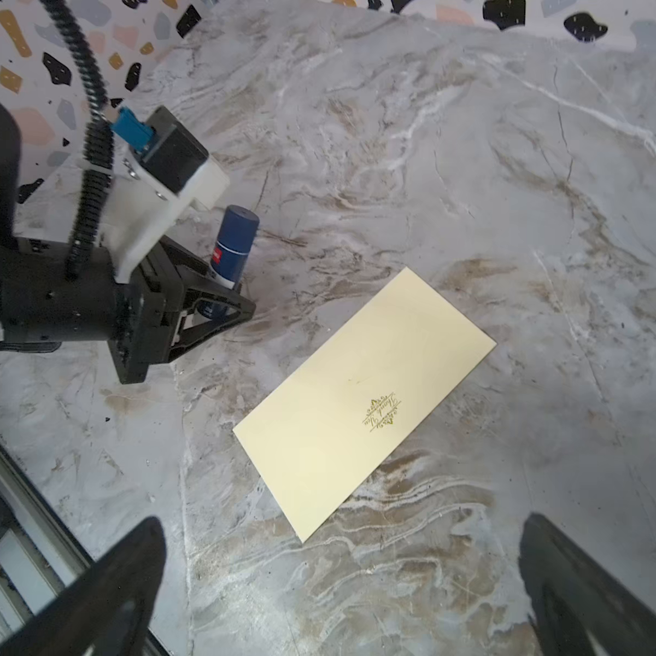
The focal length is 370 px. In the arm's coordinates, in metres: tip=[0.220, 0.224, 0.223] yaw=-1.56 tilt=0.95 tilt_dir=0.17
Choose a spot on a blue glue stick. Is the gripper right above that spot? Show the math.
Blue glue stick: at (240, 222)
Where the gripper would land: (401, 527)
Error right in the picture ≈ -0.091 m
Error up in the picture ≈ 0.184 m
Picture right, in the arm's axes = (cos(yaw), sin(yaw)) = (cos(-1.56), sin(-1.56)) = (0.011, -1.000)
Picture up, in the arm's axes = (-sin(yaw), cos(yaw)) = (1.000, 0.011)
Move = error right × picture right + error up × picture up = -0.091 × (0.011, -1.000) + 0.184 × (1.000, 0.011) = (0.183, 0.093) m
Target = tip + move = (0.220, 0.224) + (0.183, 0.093) = (0.403, 0.317) m
Length of the move = √(0.183² + 0.093²) = 0.205 m
Lined up (within 0.02 m)? 0.205 ≥ 0.02, so no
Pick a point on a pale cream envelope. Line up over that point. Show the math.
Pale cream envelope: at (332, 422)
Where the gripper would land: (401, 527)
Error right in the picture ≈ -0.053 m
Error up in the picture ≈ 0.076 m
Picture right, in the arm's axes = (cos(yaw), sin(yaw)) = (cos(-1.56), sin(-1.56)) = (0.011, -1.000)
Picture up, in the arm's axes = (-sin(yaw), cos(yaw)) = (1.000, 0.011)
Move = error right × picture right + error up × picture up = -0.053 × (0.011, -1.000) + 0.076 × (1.000, 0.011) = (0.075, 0.054) m
Target = tip + move = (0.220, 0.224) + (0.075, 0.054) = (0.295, 0.278) m
Length of the move = √(0.075² + 0.054²) = 0.092 m
Lined up before the move (within 0.02 m)? 0.092 ≥ 0.02, so no
